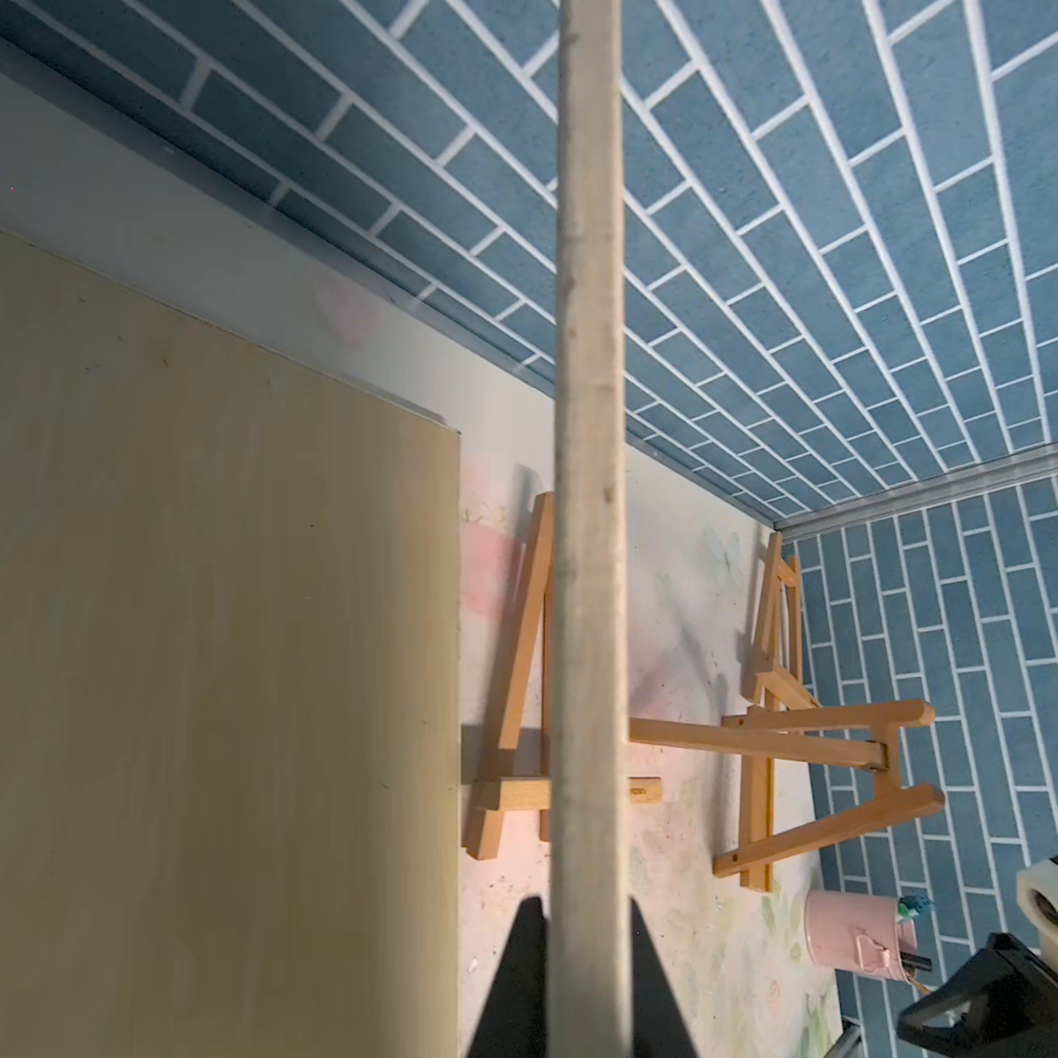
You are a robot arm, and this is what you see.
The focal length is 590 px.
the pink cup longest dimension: 15.5 cm
